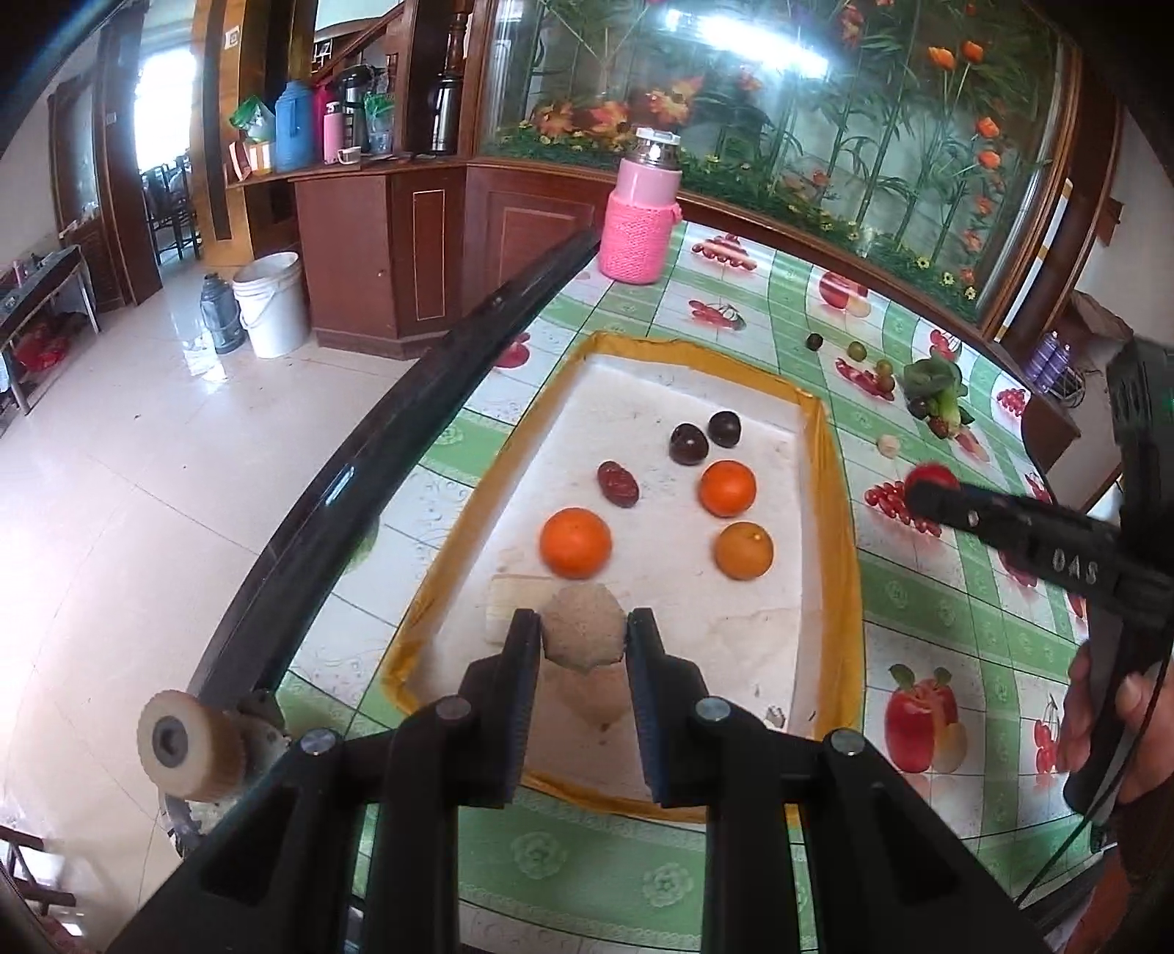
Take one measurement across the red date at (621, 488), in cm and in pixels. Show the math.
Actual size ≈ 3.0 cm
Edge pixels: (597, 469), (637, 501)
Size in pixels = √((637 − 597)² + (501 − 469)²) = 51 px
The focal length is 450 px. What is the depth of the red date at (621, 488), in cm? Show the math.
Distance from the camera = focal length × actual size / size in pixels = 450 × 3.0 / 51 = 26.5 cm
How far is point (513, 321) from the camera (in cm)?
36.4
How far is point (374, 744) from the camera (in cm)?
6.9
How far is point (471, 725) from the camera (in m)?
0.07
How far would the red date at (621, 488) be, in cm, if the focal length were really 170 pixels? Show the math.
Distance from the camera = focal length × actual size / size in pixels = 170 × 3.0 / 51 = 10.0 cm
